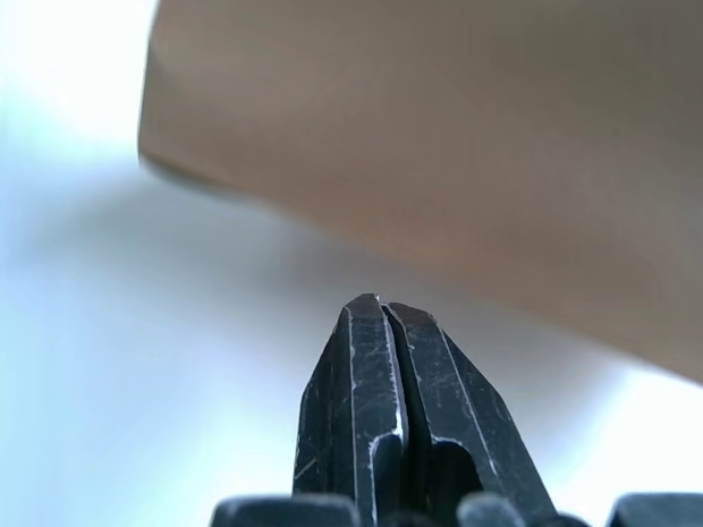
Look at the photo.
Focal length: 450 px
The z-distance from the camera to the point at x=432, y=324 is 7.7 cm.
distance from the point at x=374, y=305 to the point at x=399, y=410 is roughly 2.5 cm
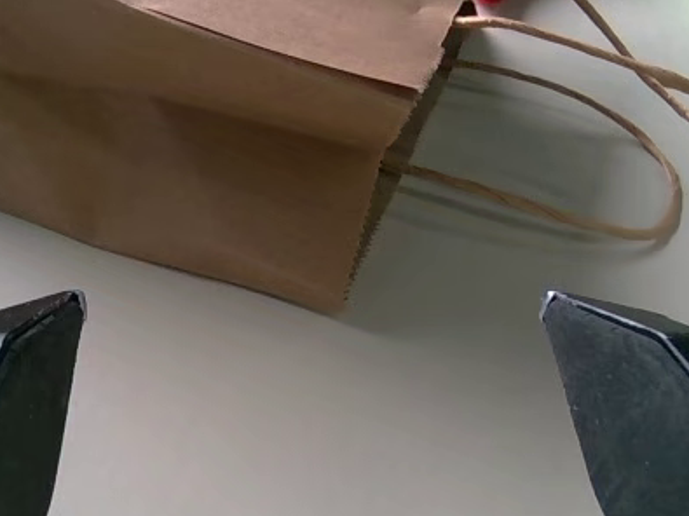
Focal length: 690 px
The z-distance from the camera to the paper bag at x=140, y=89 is 17.4 cm.
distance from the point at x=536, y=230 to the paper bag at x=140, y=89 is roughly 14.0 cm
